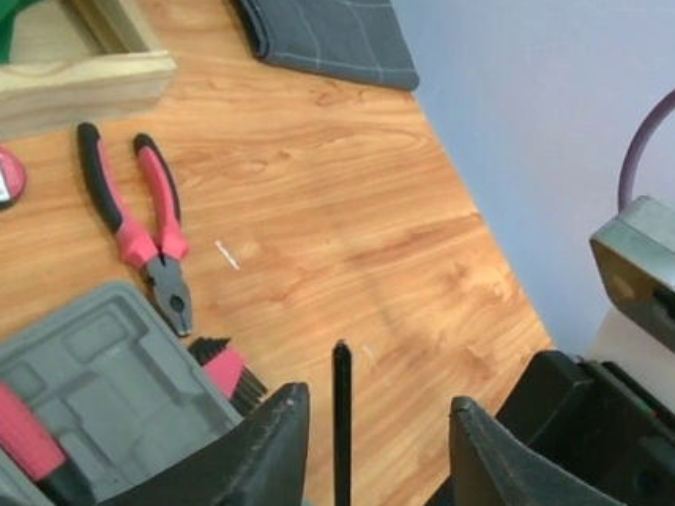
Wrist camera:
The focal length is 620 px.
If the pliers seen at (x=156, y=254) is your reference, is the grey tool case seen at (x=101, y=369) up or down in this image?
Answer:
down
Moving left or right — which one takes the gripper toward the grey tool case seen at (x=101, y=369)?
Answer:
left
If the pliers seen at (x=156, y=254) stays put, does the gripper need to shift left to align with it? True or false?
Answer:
true
